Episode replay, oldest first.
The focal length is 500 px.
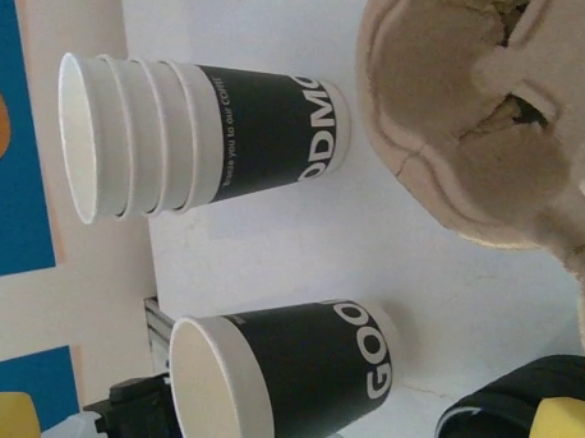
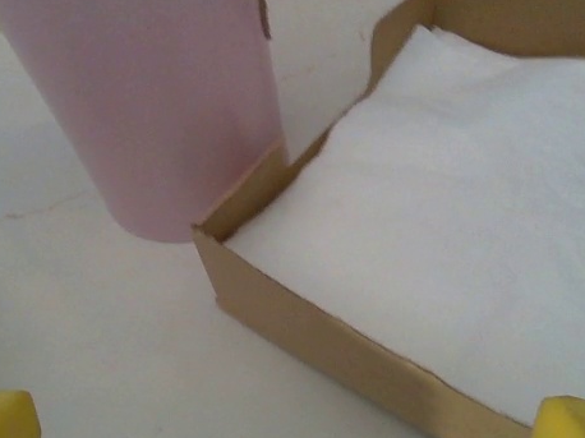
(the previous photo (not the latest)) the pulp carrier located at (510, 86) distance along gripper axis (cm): 11
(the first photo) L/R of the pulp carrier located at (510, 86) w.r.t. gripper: right
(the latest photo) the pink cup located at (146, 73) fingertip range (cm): 14
